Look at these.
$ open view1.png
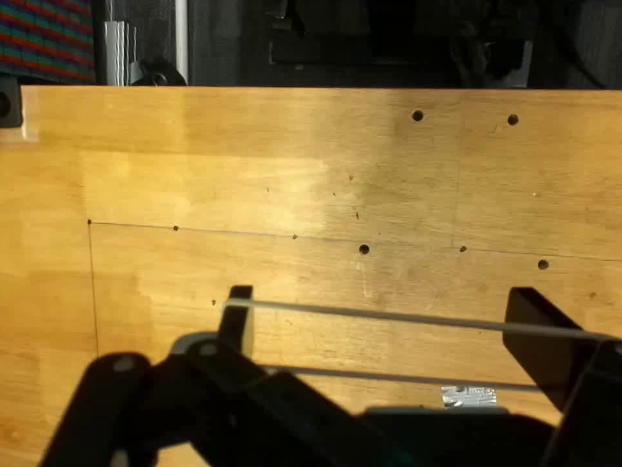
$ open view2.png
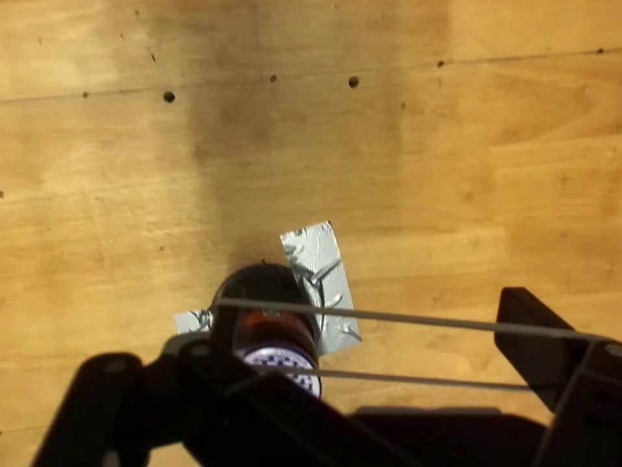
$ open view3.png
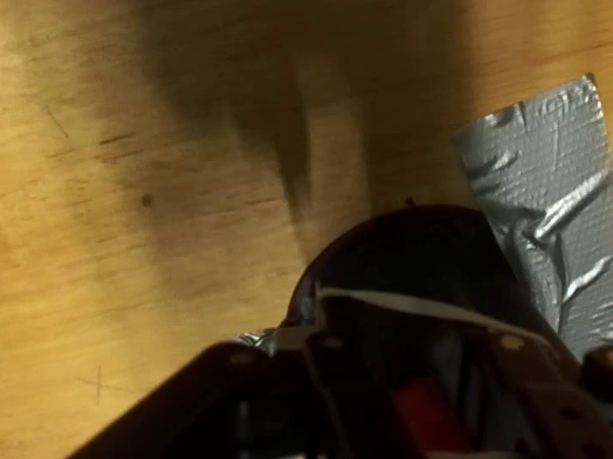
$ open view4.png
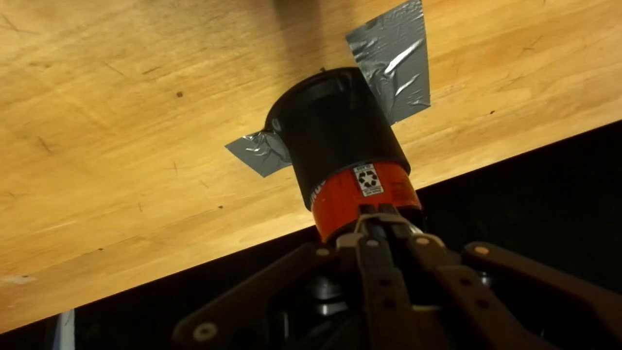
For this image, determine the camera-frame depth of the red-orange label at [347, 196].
Depth: 207 millimetres.

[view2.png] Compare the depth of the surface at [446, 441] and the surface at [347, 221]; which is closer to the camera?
Closer: the surface at [446, 441]

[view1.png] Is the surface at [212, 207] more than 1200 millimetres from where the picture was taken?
no

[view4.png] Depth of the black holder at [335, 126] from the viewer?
Close to 231 millimetres.

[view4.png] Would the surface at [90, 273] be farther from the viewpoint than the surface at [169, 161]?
yes

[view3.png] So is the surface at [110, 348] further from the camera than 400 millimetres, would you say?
no

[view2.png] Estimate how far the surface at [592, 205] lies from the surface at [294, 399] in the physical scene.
It's about 459 millimetres.

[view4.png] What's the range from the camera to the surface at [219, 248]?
The camera is 470 millimetres from the surface at [219, 248].

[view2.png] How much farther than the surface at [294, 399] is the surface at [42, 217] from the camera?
About 314 millimetres further away.

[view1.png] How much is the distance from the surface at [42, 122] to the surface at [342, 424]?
Best guess: 526 millimetres.

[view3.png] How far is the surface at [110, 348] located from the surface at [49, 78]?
Around 107 millimetres.

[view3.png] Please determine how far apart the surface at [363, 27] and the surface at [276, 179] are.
The distance is about 58 millimetres.

